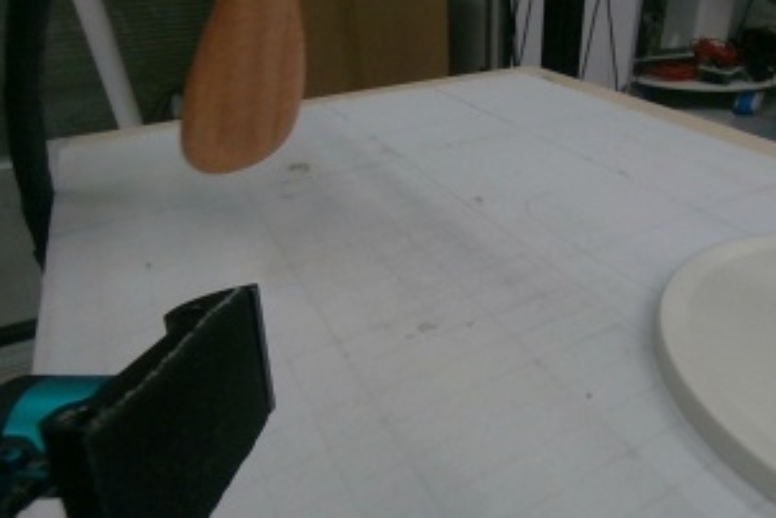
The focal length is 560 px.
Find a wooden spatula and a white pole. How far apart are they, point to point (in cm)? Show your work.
Wooden spatula: pixel (243, 80), depth ~ 26.1 cm
White pole: pixel (116, 95), depth ~ 206.6 cm
Gap across the image ~ 136.6 cm
Depth gap = 206.6 - 26.1 = 180.5 cm
Distance = sqrt(gap across the image**2 + depth gap**2) = sqrt(136.6**2 + 180.5**2) = 226.4 cm
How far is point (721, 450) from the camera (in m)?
0.197
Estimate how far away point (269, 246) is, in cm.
33.6
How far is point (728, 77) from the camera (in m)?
2.690
